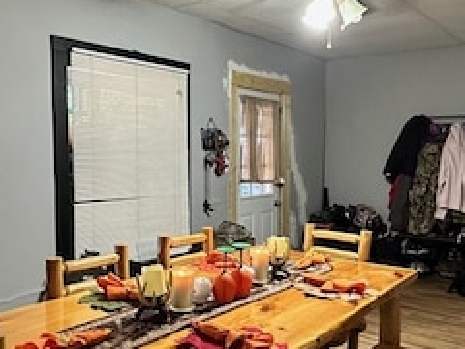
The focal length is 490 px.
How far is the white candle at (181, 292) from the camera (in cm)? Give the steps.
Edges: (182, 268), (180, 312)
Actual size ≈ 15.9 cm
Apparent size = √((182 − 180)² + (312 − 268)²) = 44 px
Depth = focal length × actual size / apparent size = 490 × 15.9 / 44 = 177.1 cm
